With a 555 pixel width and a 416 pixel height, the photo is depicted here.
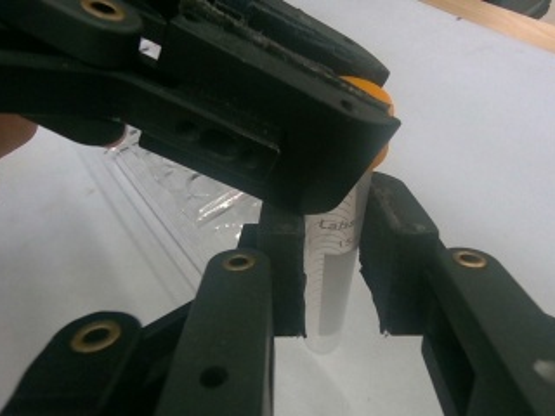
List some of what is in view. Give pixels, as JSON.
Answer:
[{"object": "clear tube", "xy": [328, 304]}]

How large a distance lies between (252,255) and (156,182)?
0.202 metres

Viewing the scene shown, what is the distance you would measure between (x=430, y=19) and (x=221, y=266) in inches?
16.24

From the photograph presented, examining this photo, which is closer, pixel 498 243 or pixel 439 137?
pixel 498 243

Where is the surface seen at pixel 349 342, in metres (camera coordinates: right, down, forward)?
(0.035, 0.065, 0.180)

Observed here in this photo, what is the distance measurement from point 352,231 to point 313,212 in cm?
1.1

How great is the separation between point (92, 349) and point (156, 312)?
0.493 feet

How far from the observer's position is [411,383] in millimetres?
166

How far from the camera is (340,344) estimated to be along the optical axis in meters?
0.180

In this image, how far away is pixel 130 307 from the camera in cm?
20.3

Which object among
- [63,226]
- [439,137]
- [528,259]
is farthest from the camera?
[439,137]

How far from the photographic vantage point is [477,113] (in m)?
0.281

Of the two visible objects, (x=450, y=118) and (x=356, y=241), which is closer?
(x=356, y=241)

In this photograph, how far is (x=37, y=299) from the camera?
8.35 inches

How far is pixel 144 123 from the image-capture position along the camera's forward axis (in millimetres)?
85

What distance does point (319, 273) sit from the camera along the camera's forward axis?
3.89 inches

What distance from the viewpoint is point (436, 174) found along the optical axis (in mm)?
245

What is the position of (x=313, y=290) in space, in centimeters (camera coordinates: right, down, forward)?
(1.0, 2.3, 10.4)
